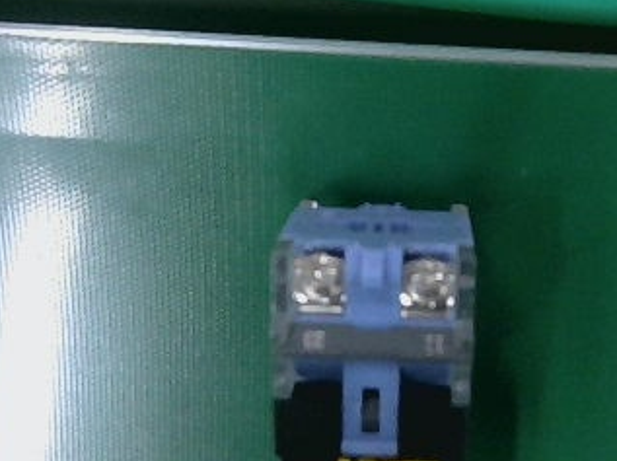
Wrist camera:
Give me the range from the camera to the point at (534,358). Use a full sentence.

The depth of the point at (534,358) is 6 inches.

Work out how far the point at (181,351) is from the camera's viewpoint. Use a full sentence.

Along the camera's viewing axis, the point at (181,351) is 7 inches out.

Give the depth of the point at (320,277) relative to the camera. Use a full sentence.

From the viewpoint of this photo, the point at (320,277) is 5 inches away.

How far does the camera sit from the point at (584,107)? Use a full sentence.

The scene depth at the point at (584,107) is 6 inches.

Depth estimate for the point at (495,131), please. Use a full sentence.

From the lens, the point at (495,131) is about 6 inches away.

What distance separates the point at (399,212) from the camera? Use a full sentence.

Relative to the camera, the point at (399,212) sits at a depth of 6 inches.

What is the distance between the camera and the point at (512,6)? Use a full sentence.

The point at (512,6) has a depth from the camera of 7 inches.

